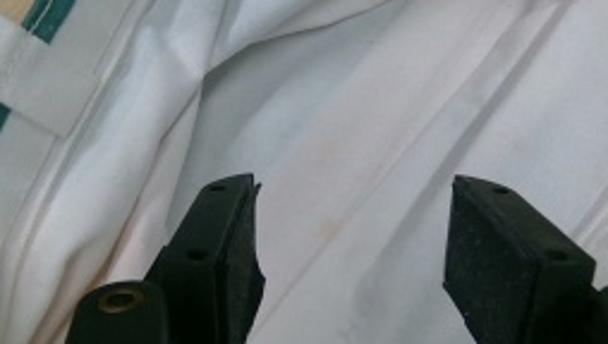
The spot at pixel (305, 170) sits 8.5 inches from the camera.
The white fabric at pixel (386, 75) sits 8.9 inches from the camera.
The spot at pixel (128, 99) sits 7.4 inches from the camera.
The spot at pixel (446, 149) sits 8.0 inches from the camera.
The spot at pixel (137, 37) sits 7.6 inches from the camera.
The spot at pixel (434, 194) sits 7.2 inches from the camera.
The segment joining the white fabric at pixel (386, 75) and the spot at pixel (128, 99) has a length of 4.2 inches.
